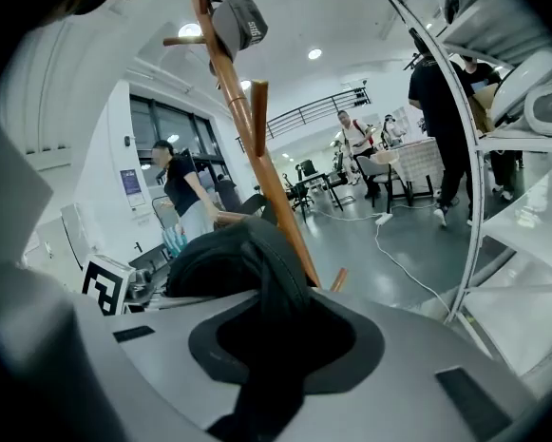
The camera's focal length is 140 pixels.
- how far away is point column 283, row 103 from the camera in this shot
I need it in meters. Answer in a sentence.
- In this image, the depth of point column 283, row 103 is roughly 4.69 metres.
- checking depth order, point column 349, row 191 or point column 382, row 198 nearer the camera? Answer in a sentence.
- Measured from the camera, the closer of point column 349, row 191 and point column 382, row 198 is point column 382, row 198.
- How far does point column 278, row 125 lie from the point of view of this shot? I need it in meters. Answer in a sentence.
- Measured from the camera, point column 278, row 125 is 5.15 metres away.
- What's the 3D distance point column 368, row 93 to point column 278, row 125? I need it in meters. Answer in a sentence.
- The actual distance between point column 368, row 93 and point column 278, row 125 is close to 3.90 metres.
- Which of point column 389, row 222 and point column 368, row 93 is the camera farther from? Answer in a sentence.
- Of point column 389, row 222 and point column 368, row 93, the more remote from the camera is point column 368, row 93.
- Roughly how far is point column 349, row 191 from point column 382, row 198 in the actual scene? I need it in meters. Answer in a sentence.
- Measured point to point, point column 349, row 191 and point column 382, row 198 are 1.37 metres apart.
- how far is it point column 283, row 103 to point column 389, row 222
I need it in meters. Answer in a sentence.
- The distance separating point column 283, row 103 and point column 389, row 222 is roughly 5.89 metres.
